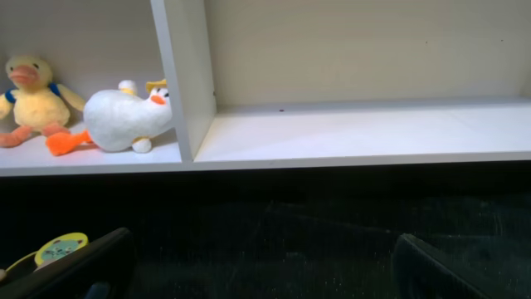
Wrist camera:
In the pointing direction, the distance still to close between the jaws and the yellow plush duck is 0.285 metres.
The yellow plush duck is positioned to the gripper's left.
